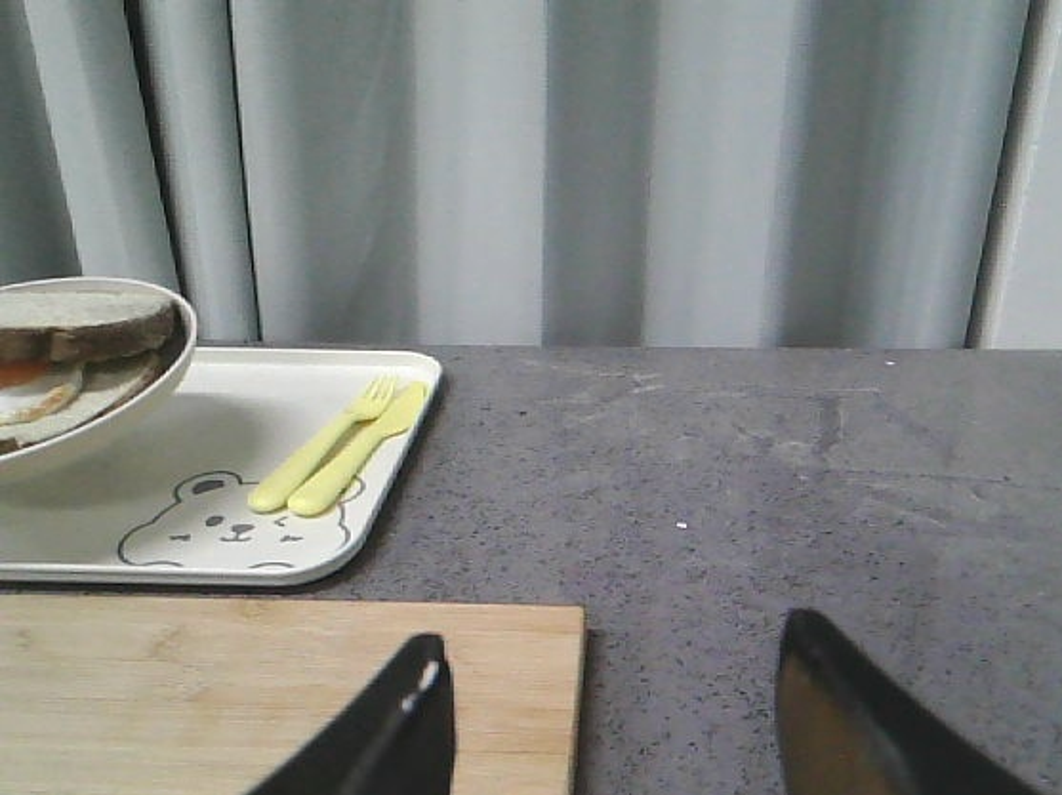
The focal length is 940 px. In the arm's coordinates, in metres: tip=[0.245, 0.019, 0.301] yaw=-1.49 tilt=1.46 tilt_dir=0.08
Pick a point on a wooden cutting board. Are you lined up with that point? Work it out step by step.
Wooden cutting board: at (149, 706)
Going straight down, the gripper lands: below the image
Offset right in the image ≈ -0.183 m
Offset up in the image ≈ 0.183 m
Image right, in the arm's axes = (cos(yaw), sin(yaw)) = (cos(-1.49), sin(-1.49)) = (0.081, -0.997)
Image up, in the arm's axes = (-sin(yaw), cos(yaw)) = (0.997, 0.081)
Move = offset right * image right + offset up * image up = -0.183 * (0.081, -0.997) + 0.183 * (0.997, 0.081) = (0.168, 0.197) m
Goal = tip + move = (0.245, 0.019) + (0.168, 0.197) = (0.413, 0.216) m
Length of the move = sqrt(0.168^2 + 0.197^2) = 0.259 m
Lined up (within 0.02 m)? 0.259 >= 0.02, so no
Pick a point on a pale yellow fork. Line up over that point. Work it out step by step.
Pale yellow fork: at (269, 496)
Going straight down, the gripper lands: below the image
Offset right in the image ≈ -0.191 m
Offset up in the image ≈ 0.346 m
Image right, in the arm's axes = (cos(yaw), sin(yaw)) = (cos(-1.49), sin(-1.49)) = (0.081, -0.997)
Image up, in the arm's axes = (-sin(yaw), cos(yaw)) = (0.997, 0.081)
Move = offset right * image right + offset up * image up = -0.191 * (0.081, -0.997) + 0.346 * (0.997, 0.081) = (0.329, 0.218) m
Goal = tip + move = (0.245, 0.019) + (0.329, 0.218) = (0.574, 0.237) m
Length of the move = sqrt(0.329^2 + 0.218^2) = 0.395 m
Already lined up (within 0.02 m)? 0.395 >= 0.02, so no
